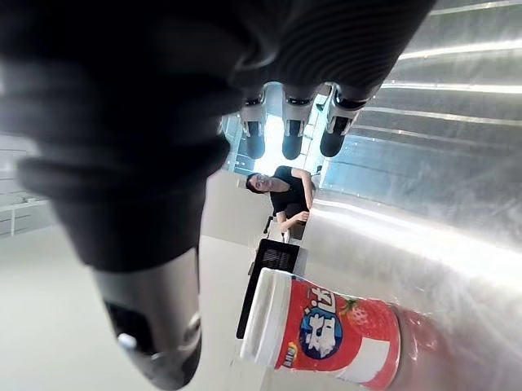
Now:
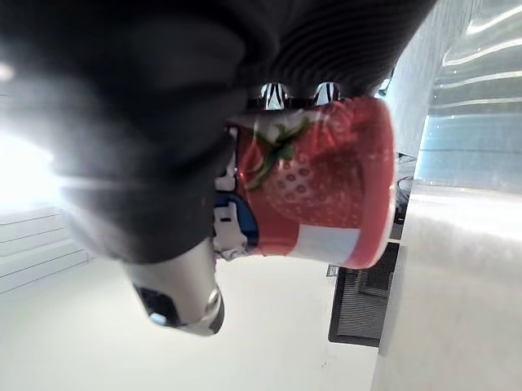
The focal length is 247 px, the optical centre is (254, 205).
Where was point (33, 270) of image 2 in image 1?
out of view
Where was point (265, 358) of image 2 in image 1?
hidden
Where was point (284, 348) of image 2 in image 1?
hidden
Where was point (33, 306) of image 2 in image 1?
out of view
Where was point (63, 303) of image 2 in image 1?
out of view
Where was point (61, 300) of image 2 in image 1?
out of view
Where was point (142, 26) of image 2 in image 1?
on the gripper
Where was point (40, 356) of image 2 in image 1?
out of view
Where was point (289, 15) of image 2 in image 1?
on the gripper
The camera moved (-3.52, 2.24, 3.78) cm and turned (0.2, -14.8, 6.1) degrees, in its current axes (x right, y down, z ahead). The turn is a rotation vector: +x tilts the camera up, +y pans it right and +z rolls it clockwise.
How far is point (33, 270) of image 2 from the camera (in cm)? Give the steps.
In image 1: out of view, so can't triangulate
Estimated depth ~ 210.4 cm
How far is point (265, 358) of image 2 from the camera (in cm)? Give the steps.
In image 1: hidden, so can't triangulate
Estimated depth ~ 129.7 cm
